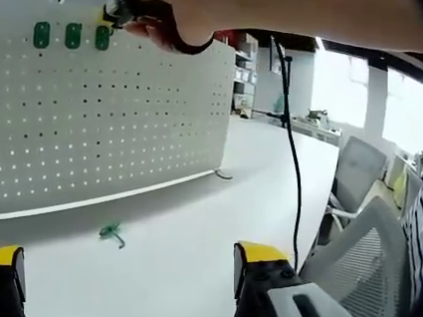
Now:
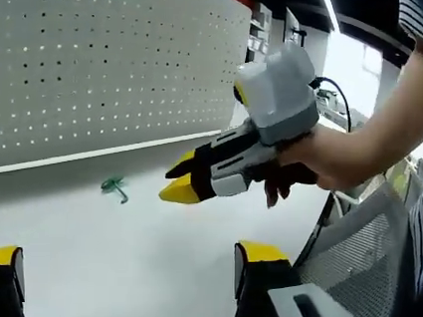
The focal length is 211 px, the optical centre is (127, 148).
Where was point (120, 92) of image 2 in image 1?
[114, 143]
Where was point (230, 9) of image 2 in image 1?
[215, 52]
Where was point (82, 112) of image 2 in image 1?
[78, 163]
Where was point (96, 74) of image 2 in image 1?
[90, 127]
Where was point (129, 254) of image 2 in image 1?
[128, 294]
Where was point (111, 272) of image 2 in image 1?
[112, 311]
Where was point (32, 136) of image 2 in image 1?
[32, 186]
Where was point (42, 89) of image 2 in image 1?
[40, 143]
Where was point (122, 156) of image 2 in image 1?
[118, 203]
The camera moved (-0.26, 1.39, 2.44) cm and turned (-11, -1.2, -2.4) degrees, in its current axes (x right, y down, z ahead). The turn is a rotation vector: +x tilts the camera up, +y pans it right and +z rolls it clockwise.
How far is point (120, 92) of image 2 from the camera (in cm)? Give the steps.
In image 1: (114, 143)
Lens distortion: small
Without the rotation = (114, 143) rotated by (11, 1.2, 2.4) degrees = (119, 101)
Parallax in y = 101 - 92 = 9 px, too small to triangulate
Estimated depth ≈ 36.9 cm
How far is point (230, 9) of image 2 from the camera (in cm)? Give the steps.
In image 1: (215, 52)
Lens distortion: too large to triangulate
Estimated depth ≈ 37.7 cm
